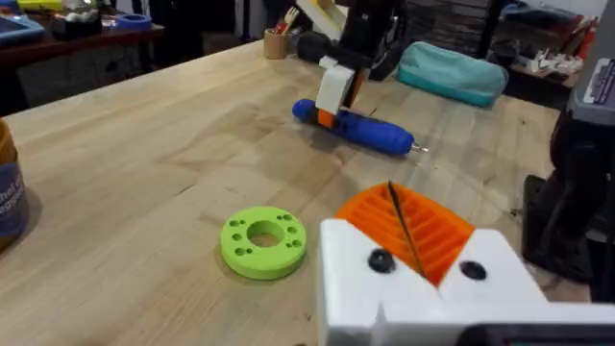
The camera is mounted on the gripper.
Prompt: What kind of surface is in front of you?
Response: A light wooden tabletop

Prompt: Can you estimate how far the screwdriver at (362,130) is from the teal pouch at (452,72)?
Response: 38.1 cm

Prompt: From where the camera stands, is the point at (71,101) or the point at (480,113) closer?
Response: the point at (71,101)

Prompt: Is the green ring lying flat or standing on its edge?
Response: The green ring is lying flat.

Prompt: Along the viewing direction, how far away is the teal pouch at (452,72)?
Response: 78.8 cm

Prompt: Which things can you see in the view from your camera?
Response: I can see a green ring with holes, a blue pen-shaped tool with a metal tip, a teal pouch, part of a jar at the left edge, a small cup holding some items, and white and orange gripper parts.

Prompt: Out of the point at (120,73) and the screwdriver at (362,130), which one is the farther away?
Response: the point at (120,73)

